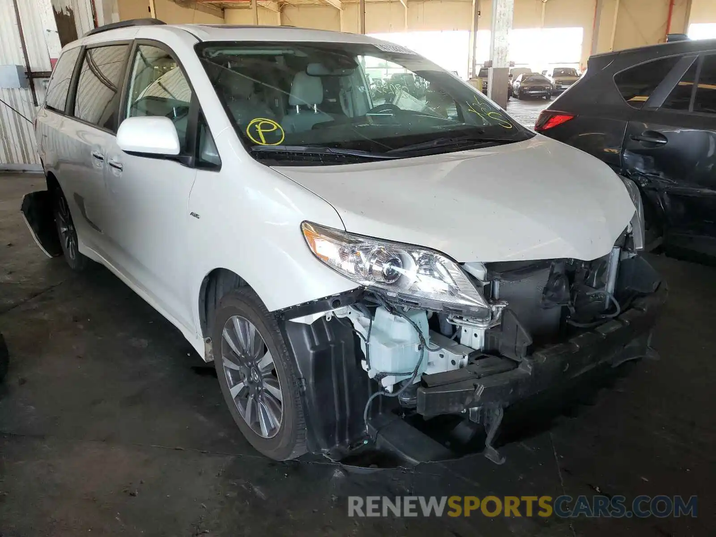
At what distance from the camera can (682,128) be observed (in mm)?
3549

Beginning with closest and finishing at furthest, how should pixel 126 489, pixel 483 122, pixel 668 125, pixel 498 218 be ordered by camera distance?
pixel 498 218
pixel 126 489
pixel 483 122
pixel 668 125

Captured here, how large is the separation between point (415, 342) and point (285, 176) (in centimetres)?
70

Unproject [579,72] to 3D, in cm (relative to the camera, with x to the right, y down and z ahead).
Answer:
(992, -876, 2411)

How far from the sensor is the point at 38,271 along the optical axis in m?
4.30

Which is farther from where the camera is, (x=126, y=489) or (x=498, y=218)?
(x=126, y=489)

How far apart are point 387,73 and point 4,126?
8.05m

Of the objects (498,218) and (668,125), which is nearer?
(498,218)

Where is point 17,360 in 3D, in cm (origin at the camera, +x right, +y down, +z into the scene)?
(-189, 51, 298)

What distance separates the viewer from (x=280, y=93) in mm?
2270

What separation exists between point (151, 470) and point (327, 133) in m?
1.51

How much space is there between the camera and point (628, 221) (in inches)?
80.5

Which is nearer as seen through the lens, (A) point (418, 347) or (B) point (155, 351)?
(A) point (418, 347)

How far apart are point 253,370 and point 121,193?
4.32 feet

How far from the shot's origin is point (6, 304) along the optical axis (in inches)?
146

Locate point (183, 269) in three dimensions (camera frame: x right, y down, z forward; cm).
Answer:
(-75, 0, 232)

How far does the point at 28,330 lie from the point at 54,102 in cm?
162

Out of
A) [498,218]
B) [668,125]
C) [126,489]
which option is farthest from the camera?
[668,125]

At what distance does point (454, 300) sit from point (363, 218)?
1.22 ft

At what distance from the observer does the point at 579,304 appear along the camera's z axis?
2031 millimetres

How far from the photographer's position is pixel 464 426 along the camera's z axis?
1.89 m

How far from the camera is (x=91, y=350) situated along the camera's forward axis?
3.07m

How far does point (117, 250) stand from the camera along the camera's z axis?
309 cm
